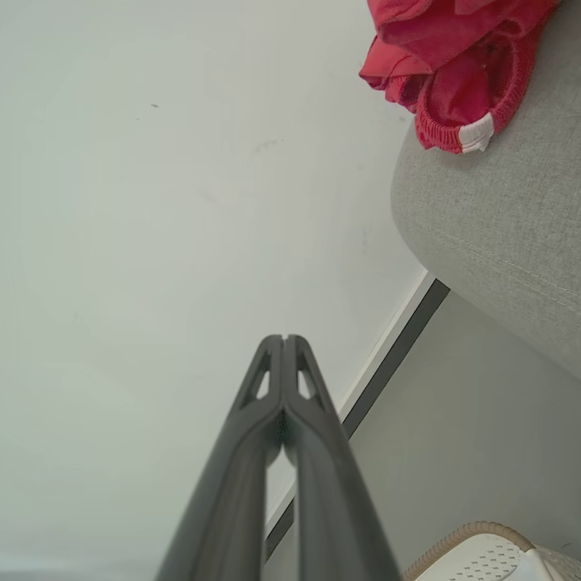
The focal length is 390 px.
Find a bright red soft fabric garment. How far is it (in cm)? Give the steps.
Pixel: (449, 63)
Edges: (361, 76), (528, 76)
Size in the image = 528 - 361 = 167 px
True size: about 10.9 cm
Distance from the camera = focal length * true size / size in the image = 390 * 10.9 / 167 = 25.5 cm
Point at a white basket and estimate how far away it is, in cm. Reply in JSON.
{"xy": [485, 553], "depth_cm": 38.9}
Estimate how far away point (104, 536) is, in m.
0.896
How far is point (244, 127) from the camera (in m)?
0.581
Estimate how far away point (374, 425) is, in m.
0.853
